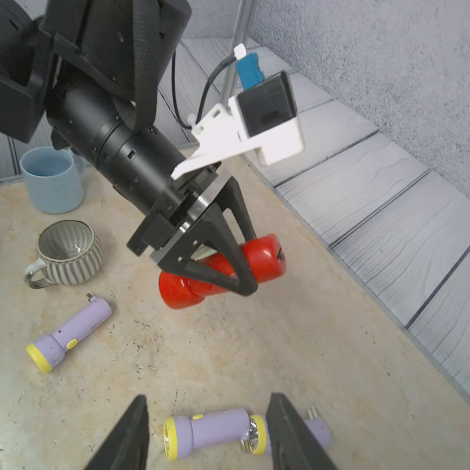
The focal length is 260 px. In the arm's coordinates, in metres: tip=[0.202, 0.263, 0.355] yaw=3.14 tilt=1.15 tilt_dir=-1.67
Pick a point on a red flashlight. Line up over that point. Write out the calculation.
Red flashlight: pixel (183, 292)
Spot straight below the gripper: (160, 457)
Gap right in the picture: about -0.003 m
Gap up in the picture: about 0.111 m
Picture right, in the arm's axes = (cos(yaw), sin(yaw)) = (cos(3.14), sin(3.14)) = (-1.000, 0.002)
Picture up, in the arm's axes = (-sin(yaw), cos(yaw)) = (-0.002, -1.000)
Move = gap right * picture right + gap up * picture up = -0.003 * (-1.000, 0.002) + 0.111 * (-0.002, -1.000) = (0.003, -0.111) m
New position = tip + move = (0.202, 0.263) + (0.003, -0.111) = (0.205, 0.152) m
Length of the move = sqrt(0.003^2 + (-0.111)^2) = 0.111 m
Lined up before the move (within 0.02 m)? 0.111 >= 0.02, so no
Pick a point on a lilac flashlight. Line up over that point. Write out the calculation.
Lilac flashlight: pixel (48, 348)
Spot straight below the gripper: (160, 457)
Gap right in the picture: about -0.170 m
Gap up in the picture: about 0.108 m
Picture right, in the arm's axes = (cos(yaw), sin(yaw)) = (cos(3.14), sin(3.14)) = (-1.000, 0.002)
Picture up, in the arm's axes = (-sin(yaw), cos(yaw)) = (-0.002, -1.000)
Move = gap right * picture right + gap up * picture up = -0.170 * (-1.000, 0.002) + 0.108 * (-0.002, -1.000) = (0.170, -0.108) m
New position = tip + move = (0.202, 0.263) + (0.170, -0.108) = (0.372, 0.155) m
Length of the move = sqrt(0.170^2 + (-0.108)^2) = 0.201 m
Lined up before the move (within 0.02 m)? 0.201 >= 0.02, so no
